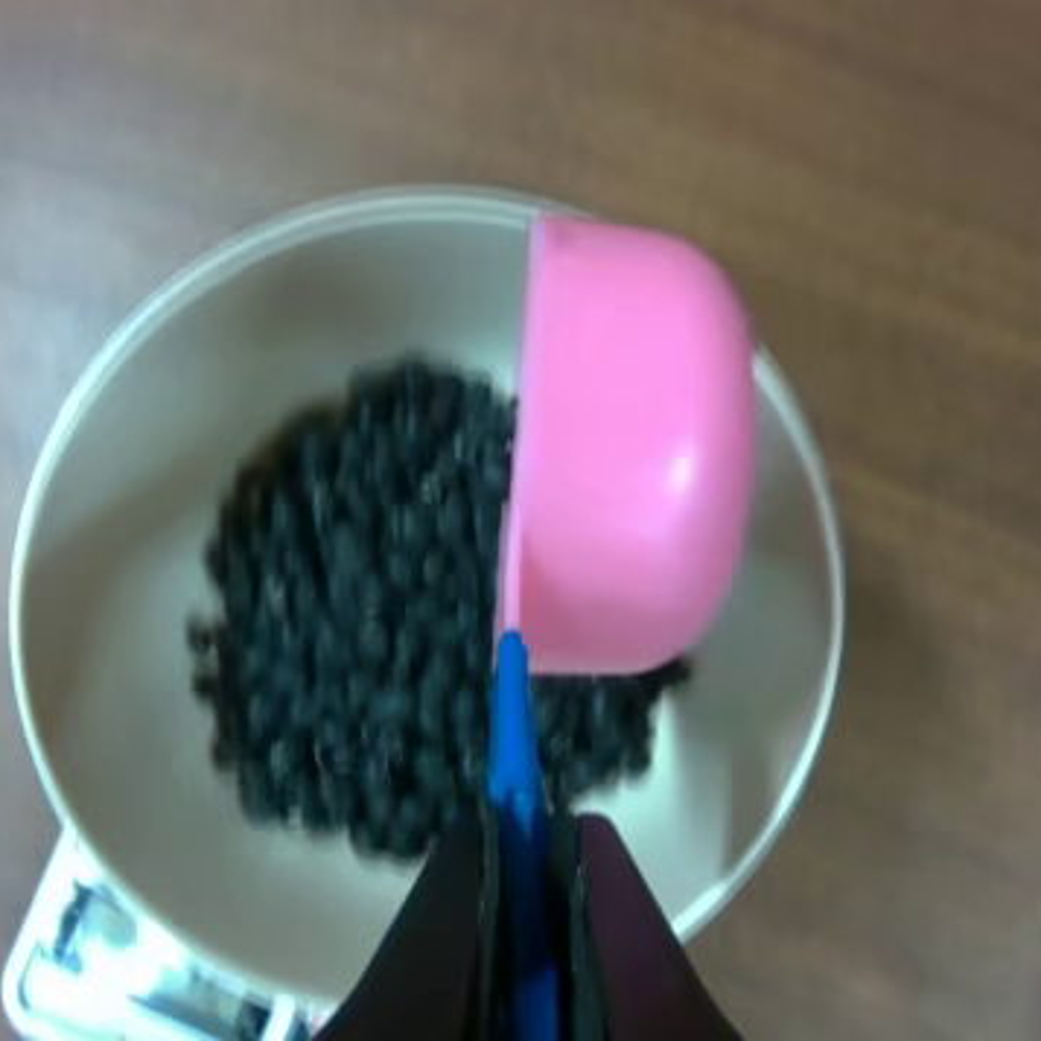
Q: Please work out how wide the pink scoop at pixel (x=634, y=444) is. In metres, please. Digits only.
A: 0.033
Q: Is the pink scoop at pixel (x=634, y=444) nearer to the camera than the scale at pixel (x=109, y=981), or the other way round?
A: pink scoop
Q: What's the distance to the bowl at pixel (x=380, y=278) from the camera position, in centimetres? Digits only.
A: 22.6
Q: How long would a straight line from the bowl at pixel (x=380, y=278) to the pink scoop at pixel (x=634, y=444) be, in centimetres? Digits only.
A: 12.1
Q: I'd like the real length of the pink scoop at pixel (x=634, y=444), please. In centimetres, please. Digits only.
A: 6.4
